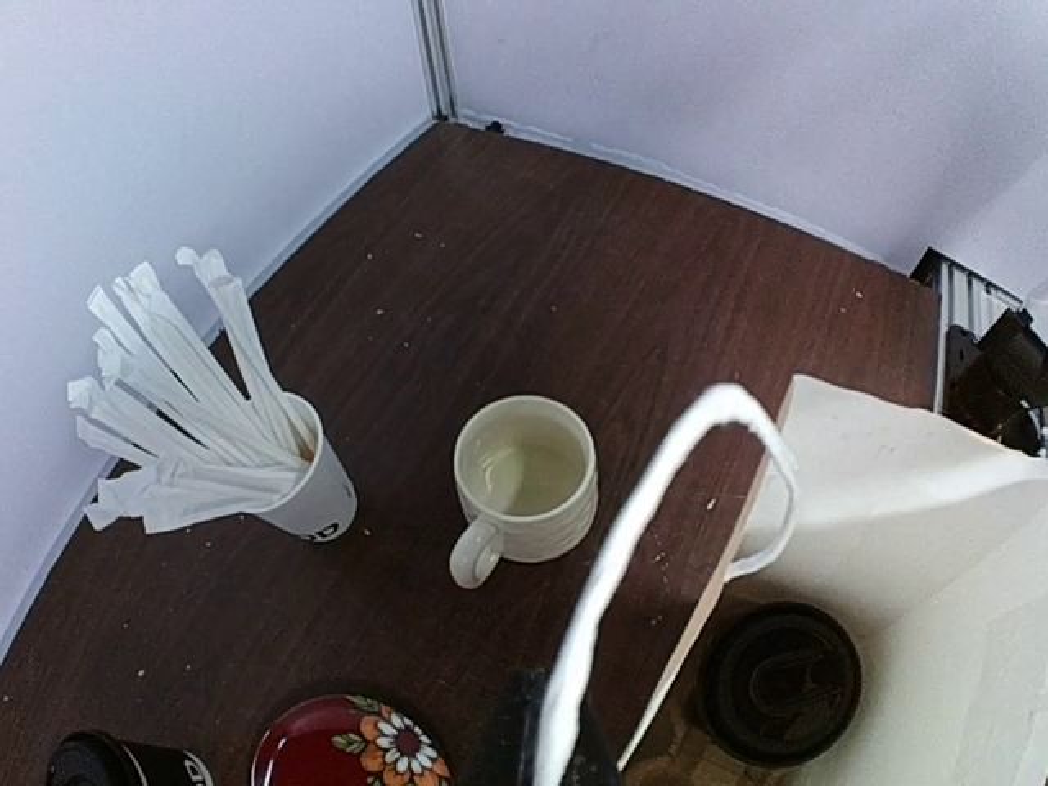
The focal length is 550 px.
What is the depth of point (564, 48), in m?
0.59
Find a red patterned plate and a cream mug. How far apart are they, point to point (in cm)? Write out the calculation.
Red patterned plate: pixel (336, 740), depth ≈ 32.9 cm
Cream mug: pixel (526, 454), depth ≈ 43.2 cm
Offset in the image plane ≈ 24.3 cm
Depth offset = 43.2 - 32.9 = 10.3 cm
Total distance = √(offset in the image plane² + depth offset²) = √(24.3² + 10.3²) = 26.4 cm
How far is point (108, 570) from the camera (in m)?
0.40
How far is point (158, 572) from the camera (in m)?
0.40
